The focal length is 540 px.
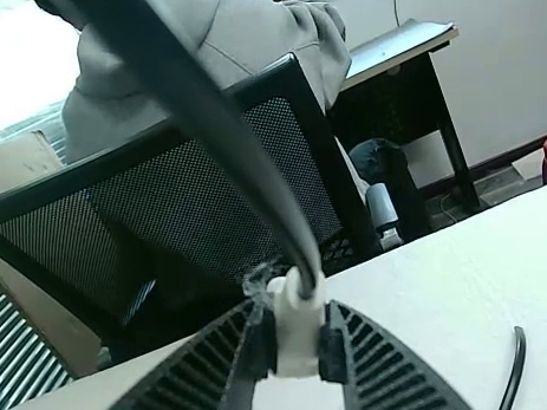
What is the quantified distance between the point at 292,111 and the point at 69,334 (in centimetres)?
62.7

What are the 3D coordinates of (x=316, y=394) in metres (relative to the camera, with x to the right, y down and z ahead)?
(0.028, 0.124, 0.349)

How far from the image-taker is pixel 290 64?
547 millimetres

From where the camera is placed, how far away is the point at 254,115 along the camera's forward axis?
1.877 feet

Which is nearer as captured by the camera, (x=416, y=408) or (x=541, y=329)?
(x=416, y=408)

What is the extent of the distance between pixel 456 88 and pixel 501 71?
0.432 feet

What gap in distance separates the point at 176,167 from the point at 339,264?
0.793 ft

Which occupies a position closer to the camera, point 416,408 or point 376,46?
point 416,408

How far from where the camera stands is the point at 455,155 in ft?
4.50

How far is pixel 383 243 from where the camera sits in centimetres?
68.3

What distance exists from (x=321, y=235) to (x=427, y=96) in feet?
2.80

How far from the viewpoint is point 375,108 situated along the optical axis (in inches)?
55.60

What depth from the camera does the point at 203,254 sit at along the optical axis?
2.246ft

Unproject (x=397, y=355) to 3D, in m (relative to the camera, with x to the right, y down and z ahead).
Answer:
(0.024, 0.029, 0.104)

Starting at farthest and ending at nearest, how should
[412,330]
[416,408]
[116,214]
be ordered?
[116,214] → [412,330] → [416,408]

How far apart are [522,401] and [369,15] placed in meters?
1.50

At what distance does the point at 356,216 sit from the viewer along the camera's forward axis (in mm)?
657

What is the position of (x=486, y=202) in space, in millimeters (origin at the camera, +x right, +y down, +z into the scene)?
(532, -6, 1323)

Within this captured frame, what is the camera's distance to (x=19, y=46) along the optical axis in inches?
53.75

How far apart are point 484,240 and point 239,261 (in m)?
0.36

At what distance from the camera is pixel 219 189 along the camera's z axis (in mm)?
631

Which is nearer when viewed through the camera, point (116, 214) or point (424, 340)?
point (424, 340)

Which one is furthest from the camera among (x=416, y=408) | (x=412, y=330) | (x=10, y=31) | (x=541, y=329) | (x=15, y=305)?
(x=10, y=31)
